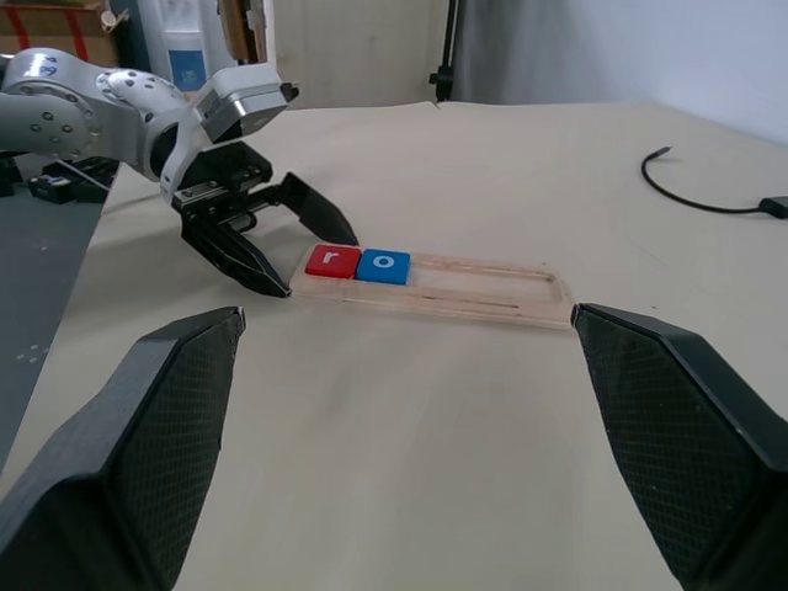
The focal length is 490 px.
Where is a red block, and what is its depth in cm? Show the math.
Pixel: (329, 261)
Edge pixels: (309, 259), (358, 263)
Apparent span = √((358 - 309)² + (263 - 259)²) = 49 px
Physical span ≈ 3.4 cm
Depth = focal length × physical span / apparent span = 490 × 3.4 / 49 = 34.0 cm
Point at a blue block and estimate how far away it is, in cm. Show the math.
Pixel: (382, 265)
Edge pixels: (359, 264), (409, 269)
Apparent span = √((409 - 359)² + (269 - 264)²) = 50 px
Physical span ≈ 3.4 cm
Depth = focal length × physical span / apparent span = 490 × 3.4 / 50 = 33.3 cm
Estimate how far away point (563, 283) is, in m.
0.334
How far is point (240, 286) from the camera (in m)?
0.317
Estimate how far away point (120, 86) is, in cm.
30.3
